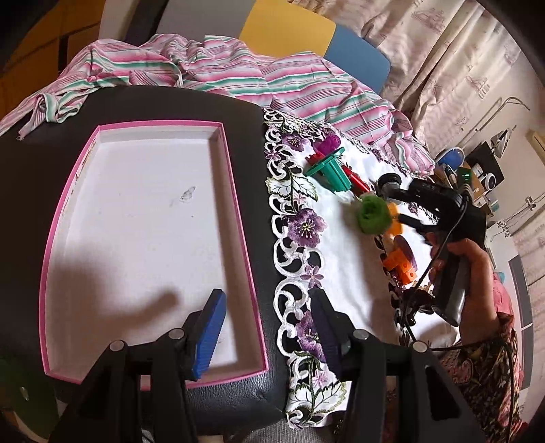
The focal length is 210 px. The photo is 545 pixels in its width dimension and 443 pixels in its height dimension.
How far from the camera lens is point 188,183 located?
22.1 cm

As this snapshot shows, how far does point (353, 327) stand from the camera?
0.262 feet

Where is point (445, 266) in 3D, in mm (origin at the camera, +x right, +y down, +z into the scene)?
(202, 32, 172)

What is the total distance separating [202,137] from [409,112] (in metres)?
1.40

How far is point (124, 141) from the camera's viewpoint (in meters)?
0.22

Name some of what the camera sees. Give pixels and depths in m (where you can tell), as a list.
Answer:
- striped pink cloth [238,78]: 0.467 m
- red tube [356,179]: 0.334 m
- empty pink-rimmed white tray [68,191]

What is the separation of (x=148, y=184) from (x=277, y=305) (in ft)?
0.63

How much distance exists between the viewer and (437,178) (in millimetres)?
1312

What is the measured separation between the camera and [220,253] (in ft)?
0.64

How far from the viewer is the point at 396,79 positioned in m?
0.78

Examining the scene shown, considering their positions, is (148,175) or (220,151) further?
(220,151)

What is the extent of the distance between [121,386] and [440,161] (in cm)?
227.8

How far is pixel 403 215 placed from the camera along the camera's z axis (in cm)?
29.6

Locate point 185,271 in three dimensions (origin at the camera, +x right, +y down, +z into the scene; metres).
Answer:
(-0.074, 0.030, 0.176)

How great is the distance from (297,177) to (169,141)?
7.56 inches

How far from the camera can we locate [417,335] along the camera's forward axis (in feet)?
0.80

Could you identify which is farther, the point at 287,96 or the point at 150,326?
the point at 287,96

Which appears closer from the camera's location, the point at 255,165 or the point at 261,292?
the point at 261,292
